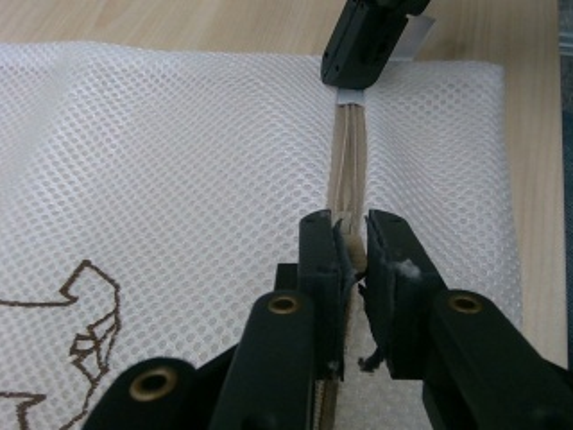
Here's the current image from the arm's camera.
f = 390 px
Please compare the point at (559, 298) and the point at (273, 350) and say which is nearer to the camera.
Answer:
Looking at the point at (559, 298) and the point at (273, 350), what sits nearer the lens is the point at (273, 350).
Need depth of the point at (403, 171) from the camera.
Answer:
The camera depth at the point at (403, 171) is 0.161 m.
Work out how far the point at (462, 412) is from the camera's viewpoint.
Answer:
The camera depth at the point at (462, 412) is 0.059 m.
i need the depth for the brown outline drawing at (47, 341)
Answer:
The camera sees the brown outline drawing at (47, 341) at a depth of 0.156 m.
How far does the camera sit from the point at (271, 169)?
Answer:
Along the camera's viewing axis, the point at (271, 169) is 0.177 m out.
